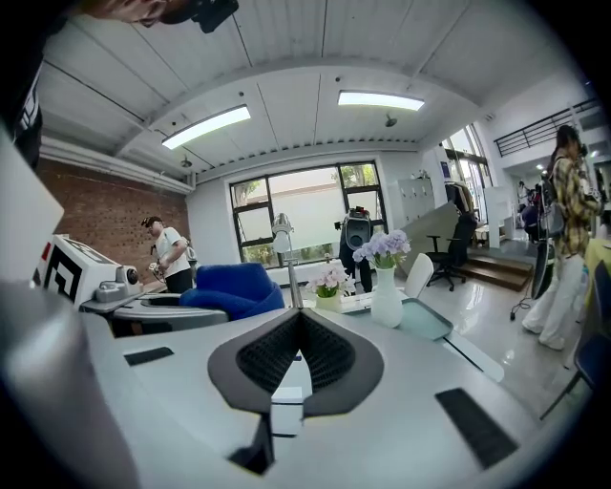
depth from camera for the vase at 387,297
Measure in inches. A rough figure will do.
About 15 inches.
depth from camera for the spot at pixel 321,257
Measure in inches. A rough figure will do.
About 131 inches.
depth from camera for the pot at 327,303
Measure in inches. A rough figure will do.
About 22 inches.
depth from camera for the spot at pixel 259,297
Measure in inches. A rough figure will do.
About 6 inches.
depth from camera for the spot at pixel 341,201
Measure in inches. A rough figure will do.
About 127 inches.
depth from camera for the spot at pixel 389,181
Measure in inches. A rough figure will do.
About 112 inches.
